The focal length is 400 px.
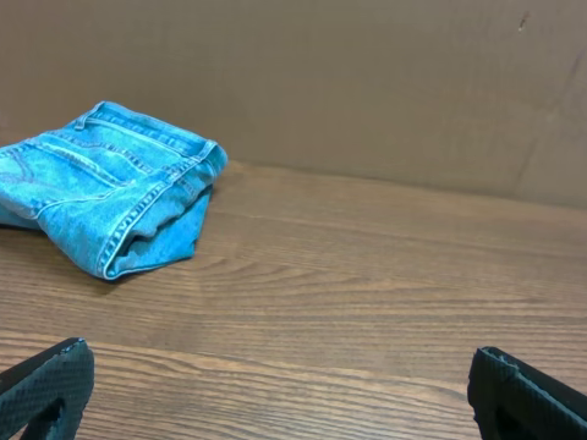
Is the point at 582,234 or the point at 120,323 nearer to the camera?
the point at 120,323

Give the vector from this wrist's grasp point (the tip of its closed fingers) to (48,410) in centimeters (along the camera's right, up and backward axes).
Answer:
(-4.6, -0.5, 1.7)

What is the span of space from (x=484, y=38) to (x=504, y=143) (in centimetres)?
16.1

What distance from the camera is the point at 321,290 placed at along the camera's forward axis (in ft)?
1.244

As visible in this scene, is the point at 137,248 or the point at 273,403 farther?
the point at 137,248

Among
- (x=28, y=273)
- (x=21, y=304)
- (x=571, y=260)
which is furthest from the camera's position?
(x=571, y=260)

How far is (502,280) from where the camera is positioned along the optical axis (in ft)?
1.437

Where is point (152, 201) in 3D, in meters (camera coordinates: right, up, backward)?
(-0.132, 0.018, -0.369)

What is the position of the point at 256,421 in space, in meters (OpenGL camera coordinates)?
(-0.024, -0.131, -0.256)

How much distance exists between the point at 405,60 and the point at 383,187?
0.591ft

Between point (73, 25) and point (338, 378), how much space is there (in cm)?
53.3

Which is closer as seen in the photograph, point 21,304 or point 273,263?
point 21,304

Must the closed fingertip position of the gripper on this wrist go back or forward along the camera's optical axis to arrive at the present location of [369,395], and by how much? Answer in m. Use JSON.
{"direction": "forward", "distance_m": 0.191}

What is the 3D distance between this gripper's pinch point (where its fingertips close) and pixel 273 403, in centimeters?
19.6

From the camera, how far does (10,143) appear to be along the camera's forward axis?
0.553 m

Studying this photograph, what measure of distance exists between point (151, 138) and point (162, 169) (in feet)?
0.229

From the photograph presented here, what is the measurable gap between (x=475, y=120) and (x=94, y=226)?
521 millimetres

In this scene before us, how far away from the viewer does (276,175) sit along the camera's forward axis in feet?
1.935

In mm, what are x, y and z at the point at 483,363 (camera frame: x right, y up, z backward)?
(44, -33, -91)

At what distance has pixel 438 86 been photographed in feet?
1.813

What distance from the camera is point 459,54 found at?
1.738 ft

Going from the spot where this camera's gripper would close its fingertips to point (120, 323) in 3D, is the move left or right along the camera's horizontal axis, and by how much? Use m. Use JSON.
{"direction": "left", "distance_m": 0.132}

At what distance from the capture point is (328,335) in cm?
33.0

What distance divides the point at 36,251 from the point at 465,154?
574 mm

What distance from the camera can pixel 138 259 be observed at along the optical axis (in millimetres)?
350

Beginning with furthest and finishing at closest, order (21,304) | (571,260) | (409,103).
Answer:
(409,103) → (571,260) → (21,304)

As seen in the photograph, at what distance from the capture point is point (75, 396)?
87 millimetres
